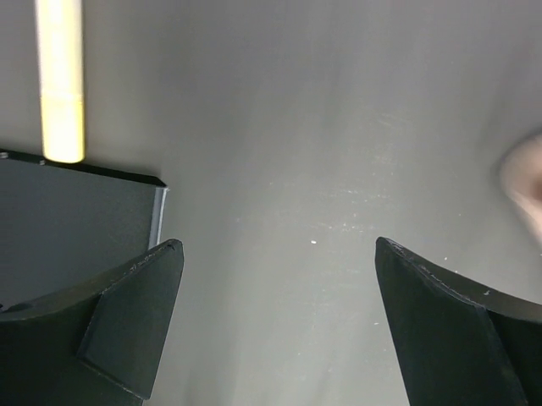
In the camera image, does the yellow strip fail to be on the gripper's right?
yes
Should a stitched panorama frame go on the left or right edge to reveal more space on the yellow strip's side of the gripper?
left
